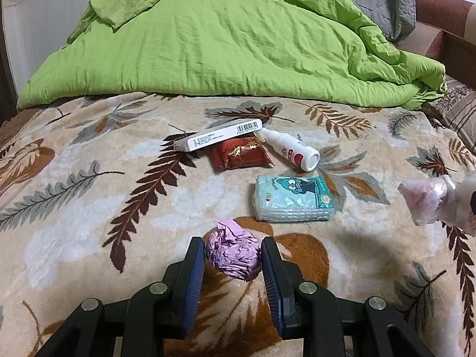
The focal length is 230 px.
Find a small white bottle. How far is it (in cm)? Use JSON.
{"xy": [291, 150], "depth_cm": 28.3}
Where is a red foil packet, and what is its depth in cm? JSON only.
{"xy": [241, 155], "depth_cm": 27.2}
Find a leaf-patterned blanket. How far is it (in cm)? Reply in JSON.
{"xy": [65, 204], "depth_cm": 21.4}
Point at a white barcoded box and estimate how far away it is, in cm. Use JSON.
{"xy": [222, 136], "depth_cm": 28.3}
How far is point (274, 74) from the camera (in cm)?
47.8
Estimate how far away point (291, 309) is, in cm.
7.1
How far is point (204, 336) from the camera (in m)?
0.13
